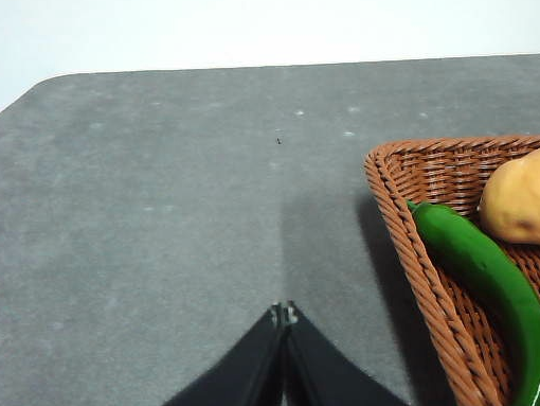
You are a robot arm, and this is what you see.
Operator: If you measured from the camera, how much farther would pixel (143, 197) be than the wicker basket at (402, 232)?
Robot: Roughly 16.6 centimeters
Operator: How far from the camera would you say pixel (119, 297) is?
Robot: Roughly 31.2 centimeters
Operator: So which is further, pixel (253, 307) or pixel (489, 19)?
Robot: Pixel (489, 19)
